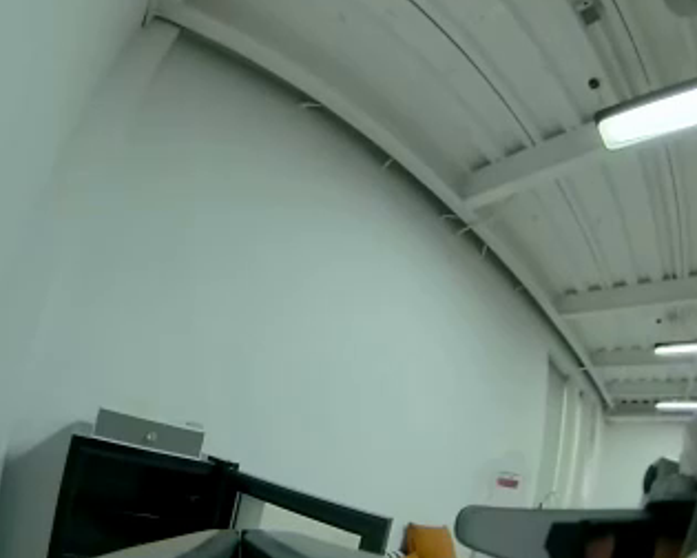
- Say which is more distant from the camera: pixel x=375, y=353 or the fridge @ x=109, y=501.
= pixel x=375, y=353
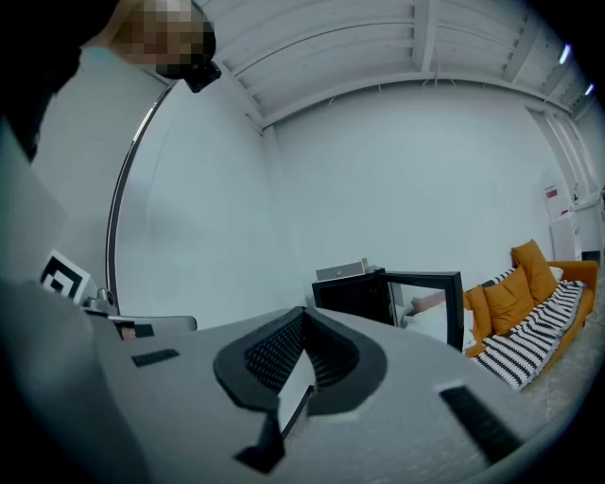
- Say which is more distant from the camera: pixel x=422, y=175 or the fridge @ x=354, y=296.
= pixel x=422, y=175
